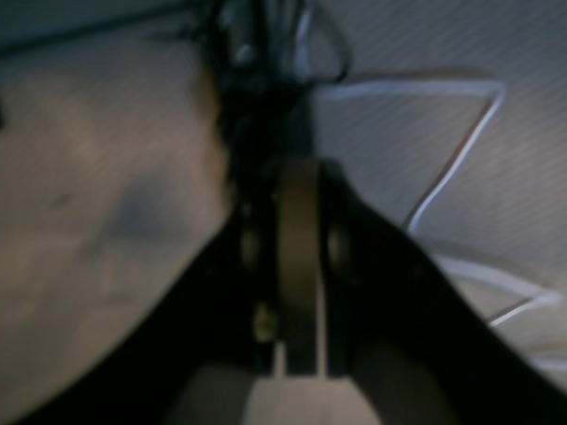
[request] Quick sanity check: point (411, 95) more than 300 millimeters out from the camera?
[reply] Yes
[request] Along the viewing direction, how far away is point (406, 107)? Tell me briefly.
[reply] Roughly 510 millimeters.
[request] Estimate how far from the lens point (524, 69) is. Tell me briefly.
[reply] Somewhere near 470 millimeters.
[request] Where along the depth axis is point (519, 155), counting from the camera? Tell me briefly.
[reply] 507 millimeters from the camera.
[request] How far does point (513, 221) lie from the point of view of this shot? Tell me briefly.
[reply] 542 millimeters or so.
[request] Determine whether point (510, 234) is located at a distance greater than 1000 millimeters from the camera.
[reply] No
